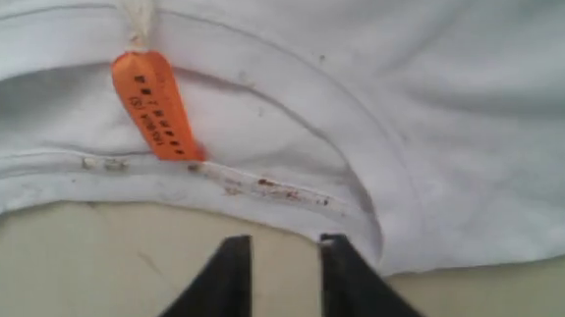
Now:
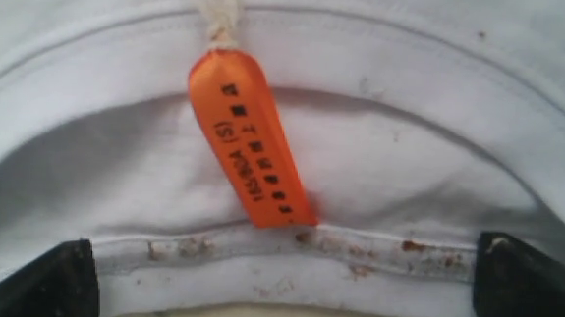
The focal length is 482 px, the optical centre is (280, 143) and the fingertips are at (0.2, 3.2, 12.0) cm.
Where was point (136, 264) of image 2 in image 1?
[72, 169]
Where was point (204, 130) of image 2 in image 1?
[122, 100]
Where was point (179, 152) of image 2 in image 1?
[107, 100]
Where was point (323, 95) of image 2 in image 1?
[213, 78]
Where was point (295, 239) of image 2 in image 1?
[188, 168]
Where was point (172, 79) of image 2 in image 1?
[103, 52]
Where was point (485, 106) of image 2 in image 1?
[320, 102]
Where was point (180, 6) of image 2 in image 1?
[111, 2]
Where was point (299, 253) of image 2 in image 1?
[192, 176]
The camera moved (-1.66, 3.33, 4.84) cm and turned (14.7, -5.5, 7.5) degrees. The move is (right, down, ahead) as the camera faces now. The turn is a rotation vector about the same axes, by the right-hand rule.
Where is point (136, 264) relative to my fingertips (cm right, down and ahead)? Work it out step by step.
Match in image 1: (72, 169)
Lens distortion: small
With the camera's turn undone = (72, 169) rotated by (-14.7, 5.5, -7.5) degrees = (129, 319)
Disparity in y = 319 - 264 = 55 px
Pixels from centre = 319 - 143 = 176 px
Depth = (focal length × move down - pixels from centre × move ahead) / disparity = (482 × 3.33 - 176 × 4.84) / 55 = (1605.06 - 851.84) / 55 = 753.22 / 55 = 13.7 cm
Right of the camera = (x - centre x) × depth / focal length = (136 - 280) × 13.7 / 482 = -4.1 cm
Down from the camera = (y - centre y) × depth / focal length = (264 - 143) × 13.7 / 482 = 3.4 cm
Offset = (right, down, depth) - fingertips = (-4.1, 3.4, 13.7) - (0.2, 3.2, 12.0) = (-4.3, 0.2, 1.7) cm
Between the fingers? no
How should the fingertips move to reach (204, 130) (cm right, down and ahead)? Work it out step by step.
Match in image 1: (122, 100)
Lens distortion: small
With the camera's turn undone = (122, 100) rotated by (-14.7, 5.5, -7.5) degrees = (174, 242)
Disparity in y = 242 - 130 = 112 px
Pixels from centre = 242 - 143 = 99 px
Depth = (focal length × move down - pixels from centre × move ahead) / disparity = (482 × 3.33 - 99 × 4.84) / 112 = (1605.06 - 479.16) / 112 = 1125.9 / 112 = 10.1 cm
Right of the camera = (x - centre x) × depth / focal length = (204 - 280) × 10.1 / 482 = -1.6 cm
Down from the camera = (y - centre y) × depth / focal length = (130 - 143) × 10.1 / 482 = -0.3 cm
Offset = (right, down, depth) - fingertips = (-1.6, -0.3, 10.1) - (0.2, 3.2, 12.0) = (-1.8, -3.5, -1.9) cm
Between the fingers? no
